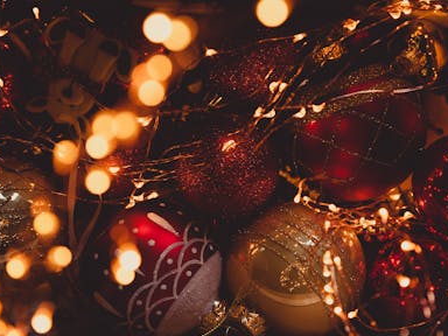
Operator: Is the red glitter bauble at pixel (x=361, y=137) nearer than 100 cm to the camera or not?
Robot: Yes
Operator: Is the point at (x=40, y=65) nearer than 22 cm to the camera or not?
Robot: No
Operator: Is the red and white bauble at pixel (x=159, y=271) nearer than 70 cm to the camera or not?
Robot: Yes
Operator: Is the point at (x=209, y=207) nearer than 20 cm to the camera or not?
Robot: No
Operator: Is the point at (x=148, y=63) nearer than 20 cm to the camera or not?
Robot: No
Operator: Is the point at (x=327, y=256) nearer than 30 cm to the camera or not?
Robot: No
